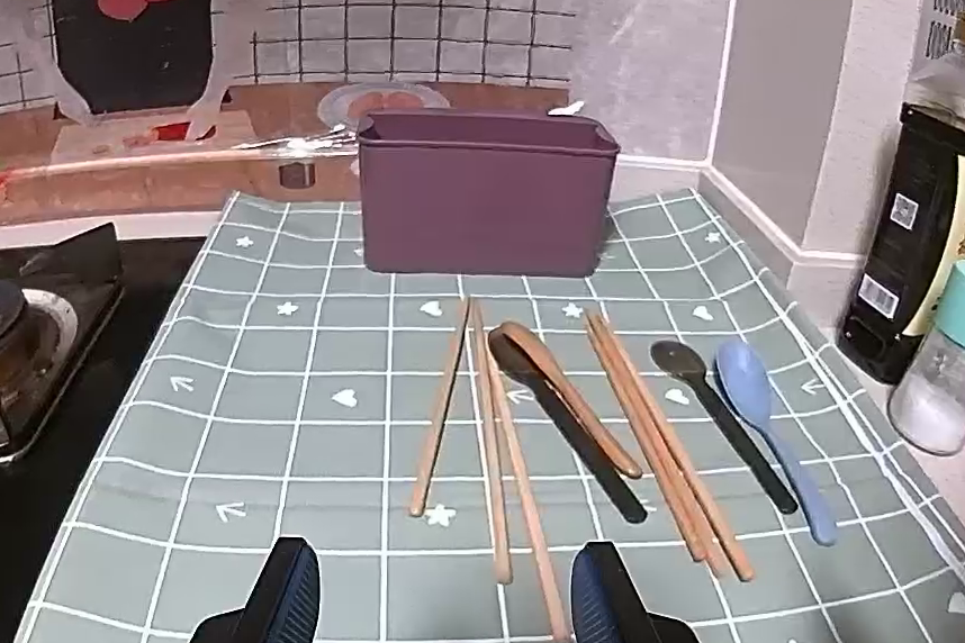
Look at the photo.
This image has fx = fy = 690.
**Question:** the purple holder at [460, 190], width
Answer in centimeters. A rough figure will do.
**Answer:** Roughly 18 cm.

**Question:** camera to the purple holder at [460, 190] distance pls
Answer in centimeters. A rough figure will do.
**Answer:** Roughly 48 cm.

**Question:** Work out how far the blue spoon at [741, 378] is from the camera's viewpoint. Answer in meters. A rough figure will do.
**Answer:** It's about 0.40 m away.

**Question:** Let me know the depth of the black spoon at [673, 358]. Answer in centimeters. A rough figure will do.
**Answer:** It's about 44 cm away.

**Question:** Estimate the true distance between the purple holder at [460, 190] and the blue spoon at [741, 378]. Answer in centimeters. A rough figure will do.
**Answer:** 23 cm

